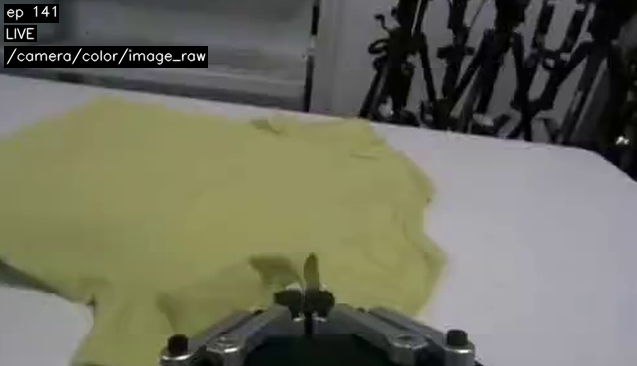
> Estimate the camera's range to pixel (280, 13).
Approx. 1435 millimeters
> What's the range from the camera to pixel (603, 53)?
Approx. 1214 millimeters
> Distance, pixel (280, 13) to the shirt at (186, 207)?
Approx. 1193 millimeters
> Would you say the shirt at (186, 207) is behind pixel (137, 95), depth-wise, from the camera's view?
No
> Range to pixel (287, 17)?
Approx. 1438 millimeters
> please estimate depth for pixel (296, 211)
Approx. 415 millimeters
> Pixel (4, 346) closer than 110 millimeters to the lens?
No
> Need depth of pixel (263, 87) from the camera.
Approx. 1162 millimeters
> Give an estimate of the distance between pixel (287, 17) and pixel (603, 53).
Approx. 925 millimeters
